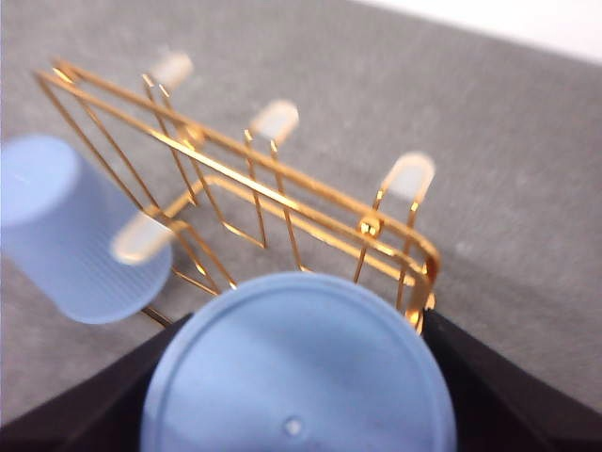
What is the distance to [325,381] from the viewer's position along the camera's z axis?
0.263 ft

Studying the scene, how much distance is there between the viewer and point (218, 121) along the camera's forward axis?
0.439 meters

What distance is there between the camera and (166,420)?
8.1cm

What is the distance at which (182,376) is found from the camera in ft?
0.274

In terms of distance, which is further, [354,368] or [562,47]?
[562,47]

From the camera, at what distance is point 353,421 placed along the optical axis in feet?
0.254

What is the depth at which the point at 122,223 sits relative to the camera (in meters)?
0.254

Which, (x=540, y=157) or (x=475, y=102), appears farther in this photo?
(x=475, y=102)

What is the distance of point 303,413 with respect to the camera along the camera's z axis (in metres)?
0.078

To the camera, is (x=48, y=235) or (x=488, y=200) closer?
(x=48, y=235)

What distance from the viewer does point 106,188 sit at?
24.5 cm

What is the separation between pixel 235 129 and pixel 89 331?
226mm

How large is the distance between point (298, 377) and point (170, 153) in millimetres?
378

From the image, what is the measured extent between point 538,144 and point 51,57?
0.555 m

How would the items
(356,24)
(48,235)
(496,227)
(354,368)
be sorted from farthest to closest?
(356,24) → (496,227) → (48,235) → (354,368)

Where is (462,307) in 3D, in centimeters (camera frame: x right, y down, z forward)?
(11.2, 6.0, 31.2)

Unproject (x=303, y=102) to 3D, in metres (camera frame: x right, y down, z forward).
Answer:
(-0.006, -0.128, 0.445)

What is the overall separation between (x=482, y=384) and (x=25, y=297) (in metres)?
0.368

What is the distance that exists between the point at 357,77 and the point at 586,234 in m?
0.265

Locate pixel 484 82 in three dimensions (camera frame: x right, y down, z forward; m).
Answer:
(0.179, -0.145, 0.437)

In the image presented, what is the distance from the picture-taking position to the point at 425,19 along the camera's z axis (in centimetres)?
50.5

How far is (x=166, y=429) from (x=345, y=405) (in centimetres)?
3.4

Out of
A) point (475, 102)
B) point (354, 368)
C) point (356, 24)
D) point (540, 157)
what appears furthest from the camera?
point (356, 24)
